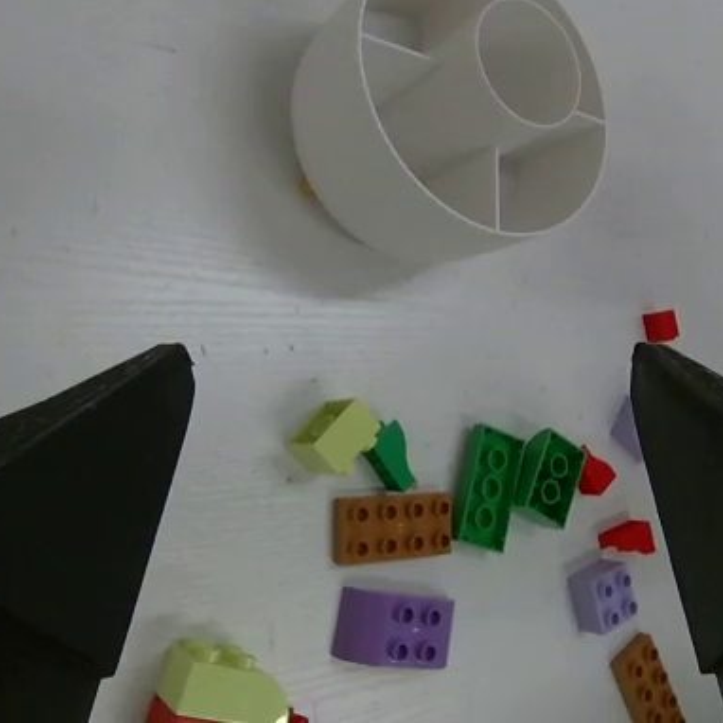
[request] Calling sorted(objects, key=lambda o: o.y) on pixel coordinates with y pointing down, which is last, the purple brick seen at (385,629) or the pale yellow-green brick seen at (343,428)?
[reply] the purple brick
[request] Calling sorted(objects, key=lambda o: o.y) on pixel coordinates with y pointing down, which is first, the pale yellow-green brick seen at (343,428) or the purple brick seen at (385,629)?
[reply] the pale yellow-green brick
